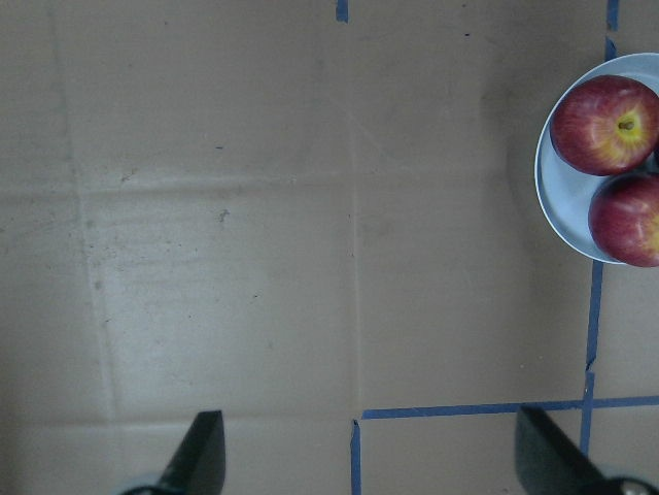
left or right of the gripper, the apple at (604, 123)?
right
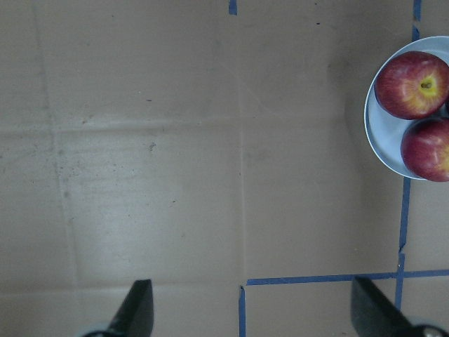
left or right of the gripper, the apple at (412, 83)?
right
